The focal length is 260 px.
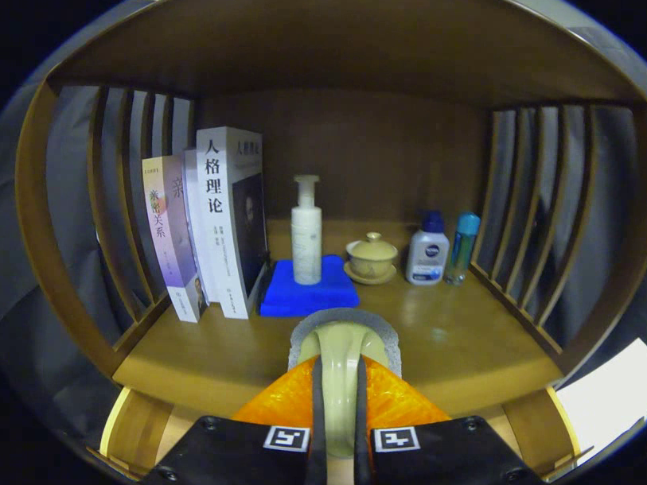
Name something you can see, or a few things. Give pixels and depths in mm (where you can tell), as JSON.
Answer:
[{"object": "wooden countertop", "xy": [469, 347], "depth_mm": 254}, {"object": "dark blue cap", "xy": [433, 222], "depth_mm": 365}, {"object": "wooden top board", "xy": [341, 37]}]

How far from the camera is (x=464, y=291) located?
0.382 m

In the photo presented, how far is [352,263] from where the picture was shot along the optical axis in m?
0.405

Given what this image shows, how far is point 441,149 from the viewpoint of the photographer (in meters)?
0.396

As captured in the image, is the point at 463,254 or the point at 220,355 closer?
the point at 220,355

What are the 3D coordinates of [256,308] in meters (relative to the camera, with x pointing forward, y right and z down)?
(0.349, -0.096, 0.105)

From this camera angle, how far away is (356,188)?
17.05 inches

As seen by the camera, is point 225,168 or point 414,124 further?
point 414,124

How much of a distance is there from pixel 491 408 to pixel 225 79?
0.553 metres

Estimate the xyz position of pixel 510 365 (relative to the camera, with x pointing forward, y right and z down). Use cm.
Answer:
(21.0, 21.3, 16.2)

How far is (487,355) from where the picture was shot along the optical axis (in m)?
0.236

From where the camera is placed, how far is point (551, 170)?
225 millimetres

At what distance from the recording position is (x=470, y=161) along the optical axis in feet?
1.314

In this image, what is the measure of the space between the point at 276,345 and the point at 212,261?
0.137 m

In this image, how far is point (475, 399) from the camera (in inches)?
6.97

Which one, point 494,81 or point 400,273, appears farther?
point 400,273

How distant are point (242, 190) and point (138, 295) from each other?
0.714 ft

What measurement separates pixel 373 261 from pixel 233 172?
240 millimetres
